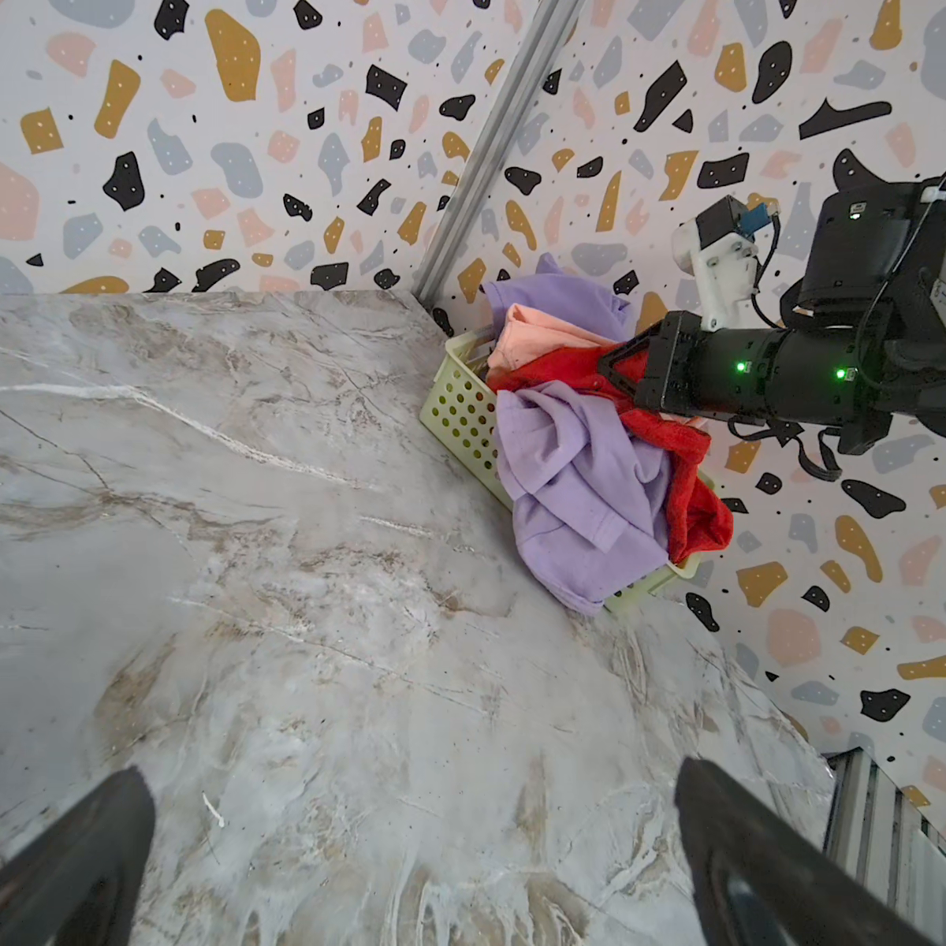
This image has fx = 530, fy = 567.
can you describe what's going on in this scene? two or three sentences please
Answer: a black robot arm is reaching its gripper into a pile of purple, red and peach fabric in a light green basket. the basket sits by the wall on a grey and brown marble-look surface that's otherwise mostly clear. the walls behind have a terrazzo-style pattern of black, mustard, pink and grey-blue shapes.
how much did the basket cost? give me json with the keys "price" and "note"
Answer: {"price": null, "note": "can't tell the price from a photo"}
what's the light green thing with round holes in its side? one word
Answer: basket
Suppose you drive the end effector forward by 78 cm. Would you still come up short of the basket at (459, 400)?
Answer: no
Along the gripper's axis, how far is the lavender tee at (577, 491) ahead of the jaws? [centimeters] Digits only.
Answer: 32.0
